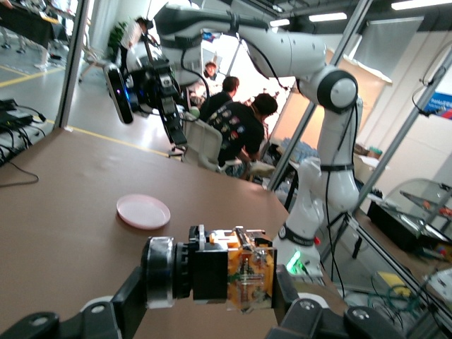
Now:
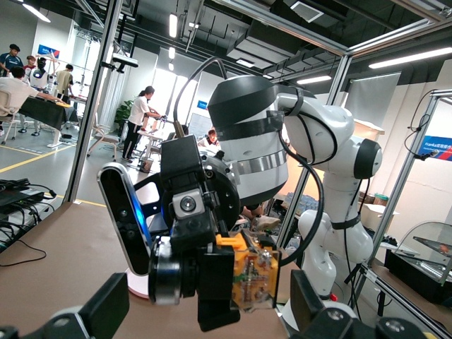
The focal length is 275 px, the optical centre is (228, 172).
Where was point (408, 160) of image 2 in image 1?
[412, 116]
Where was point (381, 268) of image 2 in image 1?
[364, 218]
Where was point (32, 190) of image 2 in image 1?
[19, 112]
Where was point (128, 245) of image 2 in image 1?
moved
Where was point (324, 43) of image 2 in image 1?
out of view
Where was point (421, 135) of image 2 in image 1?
[431, 90]
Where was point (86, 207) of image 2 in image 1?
[78, 135]
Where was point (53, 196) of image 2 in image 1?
[43, 121]
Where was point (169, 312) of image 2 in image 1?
hidden
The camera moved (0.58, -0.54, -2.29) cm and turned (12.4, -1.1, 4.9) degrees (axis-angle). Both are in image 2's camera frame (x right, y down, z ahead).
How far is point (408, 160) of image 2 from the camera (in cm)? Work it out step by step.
In image 1: (412, 116)
Lens distortion: small
With the camera's turn undone = (412, 116) rotated by (-12.4, 1.1, -4.9) degrees = (412, 160)
Disparity in x = 412 - 408 = 4 px, too small to triangulate
Estimated depth ≈ 173.3 cm
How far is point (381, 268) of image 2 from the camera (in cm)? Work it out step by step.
In image 1: (364, 218)
Lens distortion: small
With the camera's turn undone = (364, 218) rotated by (-12.4, 1.1, -4.9) degrees = (385, 270)
Disparity in x = 385 - 381 = 4 px, too small to triangulate
Estimated depth ≈ 184.9 cm
